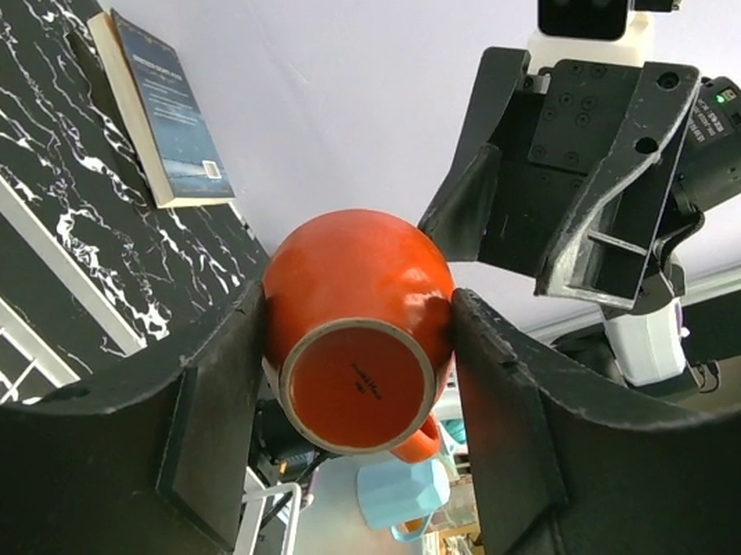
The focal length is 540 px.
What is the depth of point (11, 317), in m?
0.30
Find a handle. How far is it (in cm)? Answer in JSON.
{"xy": [412, 534], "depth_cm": 79.9}
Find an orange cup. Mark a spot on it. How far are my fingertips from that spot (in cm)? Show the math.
Where the fingertips would meet: at (362, 298), depth ≈ 14.9 cm
Orange cup: at (359, 284), depth ≈ 13.4 cm
Forward = object depth − fingertip depth = 13.4 − 14.9 = -1.5 cm
Right of the fingertips ≈ 0.0 cm
Down from the fingertips ≈ -0.5 cm
Distance = √(forward² + right² + down²) = √((-1.5)² + 0.0² + (-0.5)²) = 1.6 cm
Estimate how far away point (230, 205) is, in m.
0.71
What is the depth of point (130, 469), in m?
0.06
